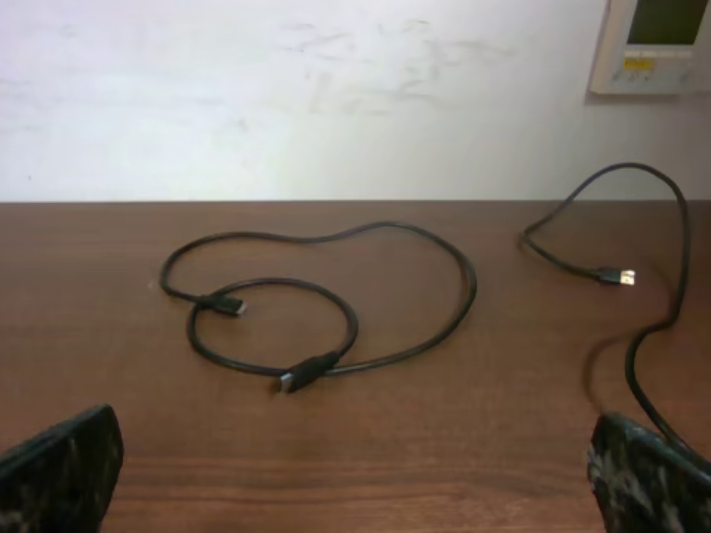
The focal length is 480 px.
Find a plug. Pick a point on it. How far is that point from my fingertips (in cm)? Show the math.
Where the fingertips would meet: pixel (357, 441), depth ≈ 9.5 cm
Plug: pixel (308, 370), depth ≈ 33.9 cm
Forward = object depth - fingertip depth = 33.9 - 9.5 = 24.4 cm
Right of the fingertips ≈ -3.5 cm
Down from the fingertips ≈ 4.0 cm
Straight-line distance = √(forward² + right² + down²) = √(24.4² + (-3.5)² + 4.0²) = 25.0 cm
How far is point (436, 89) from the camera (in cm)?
56.0
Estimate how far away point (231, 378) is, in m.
0.344
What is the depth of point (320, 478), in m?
0.275
